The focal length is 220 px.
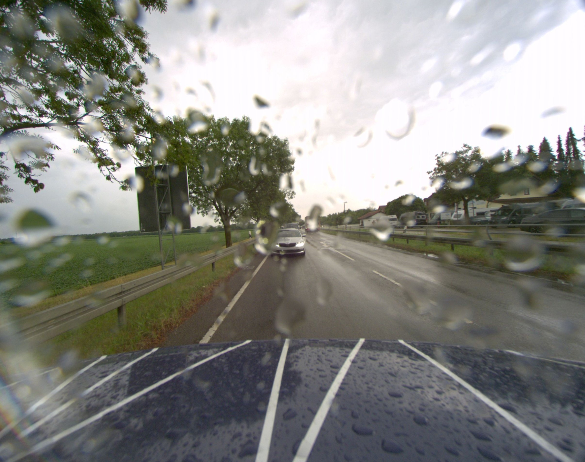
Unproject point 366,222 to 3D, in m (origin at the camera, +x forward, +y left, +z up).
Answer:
(65.53, -21.60, 2.61)

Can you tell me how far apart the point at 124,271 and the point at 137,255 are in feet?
40.9

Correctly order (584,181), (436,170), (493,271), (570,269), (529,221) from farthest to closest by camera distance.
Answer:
(584,181), (436,170), (529,221), (493,271), (570,269)

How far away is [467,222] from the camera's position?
26965 millimetres

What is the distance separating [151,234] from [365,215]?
215 ft

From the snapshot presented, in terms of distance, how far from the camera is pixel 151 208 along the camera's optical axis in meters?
8.12

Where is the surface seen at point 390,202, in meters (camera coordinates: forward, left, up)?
(51.66, -22.55, 6.57)

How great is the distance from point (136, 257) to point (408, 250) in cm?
2682

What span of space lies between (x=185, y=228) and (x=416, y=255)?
1058cm

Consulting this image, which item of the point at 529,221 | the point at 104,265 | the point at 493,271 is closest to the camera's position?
the point at 493,271

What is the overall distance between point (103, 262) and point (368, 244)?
25.2 metres

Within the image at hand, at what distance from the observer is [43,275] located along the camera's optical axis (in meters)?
16.0

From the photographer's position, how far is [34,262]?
980 inches

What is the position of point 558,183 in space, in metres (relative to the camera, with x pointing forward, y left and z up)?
(40.89, -48.24, 8.53)

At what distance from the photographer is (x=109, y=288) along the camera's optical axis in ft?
34.6

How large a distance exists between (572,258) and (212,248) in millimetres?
31220

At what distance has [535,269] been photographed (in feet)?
22.5

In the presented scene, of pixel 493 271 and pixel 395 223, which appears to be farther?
pixel 395 223

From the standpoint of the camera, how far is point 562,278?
19.2ft

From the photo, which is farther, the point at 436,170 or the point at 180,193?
the point at 436,170

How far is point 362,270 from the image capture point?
310 inches

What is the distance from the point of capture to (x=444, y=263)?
8.83 meters
